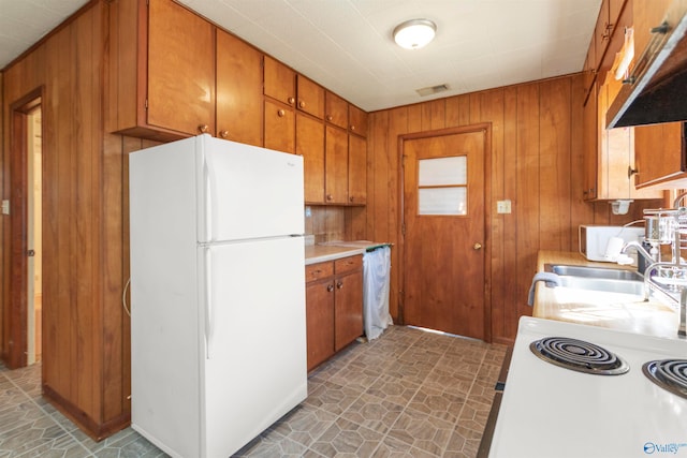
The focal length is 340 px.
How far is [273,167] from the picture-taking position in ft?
6.23

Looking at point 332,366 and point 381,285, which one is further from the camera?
point 381,285

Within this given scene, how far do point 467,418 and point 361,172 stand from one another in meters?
2.57

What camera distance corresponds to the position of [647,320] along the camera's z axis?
1.24 meters

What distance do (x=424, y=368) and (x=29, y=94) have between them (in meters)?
3.57

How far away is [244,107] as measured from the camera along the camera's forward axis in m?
2.30

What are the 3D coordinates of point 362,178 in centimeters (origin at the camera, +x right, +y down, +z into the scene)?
(21, -57, 382)

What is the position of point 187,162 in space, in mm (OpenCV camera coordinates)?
(-730, -311, 1575)

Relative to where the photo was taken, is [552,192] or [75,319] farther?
[552,192]

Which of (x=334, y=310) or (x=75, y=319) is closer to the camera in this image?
(x=75, y=319)

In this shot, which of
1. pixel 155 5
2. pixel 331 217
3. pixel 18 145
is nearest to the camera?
pixel 155 5

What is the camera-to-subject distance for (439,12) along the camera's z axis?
6.56 feet

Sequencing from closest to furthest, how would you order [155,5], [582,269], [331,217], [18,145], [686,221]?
[686,221] < [155,5] < [582,269] < [18,145] < [331,217]

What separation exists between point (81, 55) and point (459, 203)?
3152mm

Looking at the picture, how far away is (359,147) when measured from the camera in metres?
3.77

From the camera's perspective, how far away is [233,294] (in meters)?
1.66

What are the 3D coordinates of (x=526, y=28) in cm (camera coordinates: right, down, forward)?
(118, -129, 217)

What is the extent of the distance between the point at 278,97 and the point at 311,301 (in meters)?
1.60

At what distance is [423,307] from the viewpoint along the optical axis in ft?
11.8

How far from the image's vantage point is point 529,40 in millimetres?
2312

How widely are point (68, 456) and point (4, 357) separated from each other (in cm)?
173

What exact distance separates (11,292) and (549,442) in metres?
3.63

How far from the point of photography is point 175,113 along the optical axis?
187 centimetres
